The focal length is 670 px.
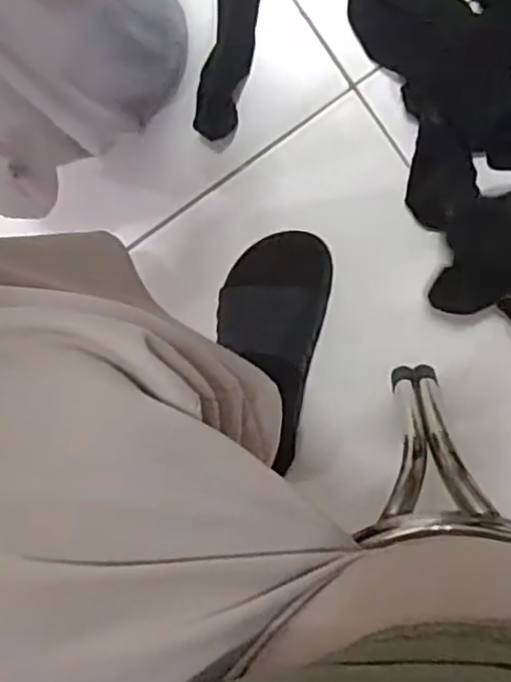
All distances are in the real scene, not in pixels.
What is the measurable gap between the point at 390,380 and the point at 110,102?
14.64 inches

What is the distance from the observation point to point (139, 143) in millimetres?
651

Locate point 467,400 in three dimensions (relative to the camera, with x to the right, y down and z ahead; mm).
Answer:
(215, 57, 674)

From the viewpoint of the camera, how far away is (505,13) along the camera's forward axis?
1.809 ft

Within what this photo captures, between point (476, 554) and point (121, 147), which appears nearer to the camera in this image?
point (476, 554)

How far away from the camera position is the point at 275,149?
633mm

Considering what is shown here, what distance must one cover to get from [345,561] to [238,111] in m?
0.430

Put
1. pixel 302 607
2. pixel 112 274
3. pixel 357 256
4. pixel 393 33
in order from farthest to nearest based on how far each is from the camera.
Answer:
pixel 357 256, pixel 393 33, pixel 112 274, pixel 302 607

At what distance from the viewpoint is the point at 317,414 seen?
0.693m

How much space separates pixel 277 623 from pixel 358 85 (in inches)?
18.39

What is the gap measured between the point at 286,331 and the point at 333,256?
91 mm

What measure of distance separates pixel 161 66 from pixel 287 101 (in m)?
0.124

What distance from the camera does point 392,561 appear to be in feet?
1.195

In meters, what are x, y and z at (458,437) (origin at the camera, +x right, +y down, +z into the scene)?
(0.208, 0.096, 0.688)

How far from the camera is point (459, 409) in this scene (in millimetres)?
679

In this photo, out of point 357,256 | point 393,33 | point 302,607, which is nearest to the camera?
point 302,607

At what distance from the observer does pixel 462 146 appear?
1.961ft

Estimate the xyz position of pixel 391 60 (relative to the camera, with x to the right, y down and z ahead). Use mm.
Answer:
(127, -262, 587)

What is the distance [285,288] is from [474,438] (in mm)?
254

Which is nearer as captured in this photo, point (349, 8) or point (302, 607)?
point (302, 607)

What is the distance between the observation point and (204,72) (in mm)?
607

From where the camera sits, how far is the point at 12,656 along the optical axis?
28.6 cm

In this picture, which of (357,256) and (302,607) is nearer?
(302,607)
